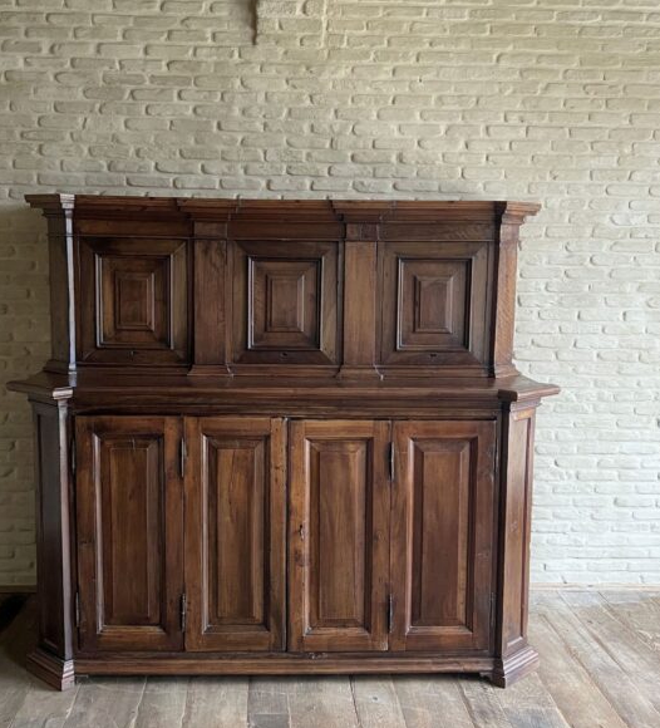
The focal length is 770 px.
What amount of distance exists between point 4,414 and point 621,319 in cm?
297

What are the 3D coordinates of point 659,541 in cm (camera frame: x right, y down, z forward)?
(162, 87, 390)

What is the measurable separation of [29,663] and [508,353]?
229 cm

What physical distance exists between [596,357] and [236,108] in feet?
6.79

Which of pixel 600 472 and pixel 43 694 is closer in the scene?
pixel 43 694

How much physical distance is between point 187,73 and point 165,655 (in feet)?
8.15

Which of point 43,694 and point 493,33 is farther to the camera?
point 493,33

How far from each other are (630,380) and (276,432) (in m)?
1.87

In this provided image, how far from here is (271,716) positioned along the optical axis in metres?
2.83

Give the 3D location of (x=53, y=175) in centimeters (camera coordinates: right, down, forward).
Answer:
(-127, -87, 342)

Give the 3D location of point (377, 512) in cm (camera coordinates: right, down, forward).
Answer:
(18, 57, 300)

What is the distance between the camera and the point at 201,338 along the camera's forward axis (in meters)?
2.99

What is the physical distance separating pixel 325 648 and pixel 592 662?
3.68 ft

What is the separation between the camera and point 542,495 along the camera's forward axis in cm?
382

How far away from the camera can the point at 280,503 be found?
9.72ft

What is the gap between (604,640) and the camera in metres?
3.44

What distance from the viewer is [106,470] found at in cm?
292

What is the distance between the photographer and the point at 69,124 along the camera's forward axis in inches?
134

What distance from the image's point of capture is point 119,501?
9.63 feet

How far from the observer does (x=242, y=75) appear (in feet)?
11.2

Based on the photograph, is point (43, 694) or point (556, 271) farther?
point (556, 271)
